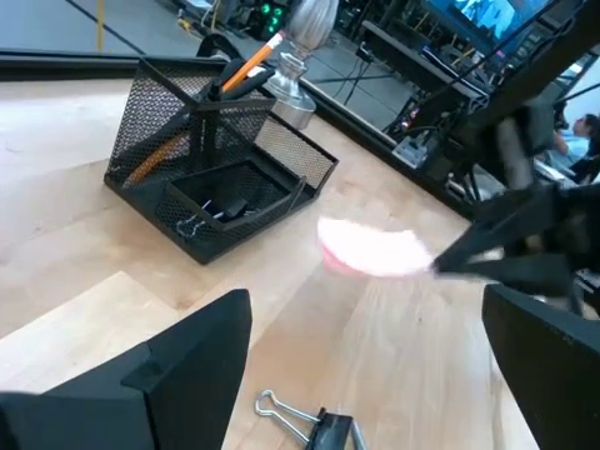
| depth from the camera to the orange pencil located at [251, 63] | 33.4 cm |
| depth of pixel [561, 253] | 24.9 cm |
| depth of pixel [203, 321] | 8.5 cm |
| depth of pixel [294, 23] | 56.8 cm |
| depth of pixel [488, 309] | 10.1 cm |
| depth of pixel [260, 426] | 21.9 cm |
